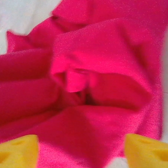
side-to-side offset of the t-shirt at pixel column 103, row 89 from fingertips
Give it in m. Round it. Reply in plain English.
About 0.03 m to the right.

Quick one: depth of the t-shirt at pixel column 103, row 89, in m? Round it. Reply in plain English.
Its depth is about 0.17 m.

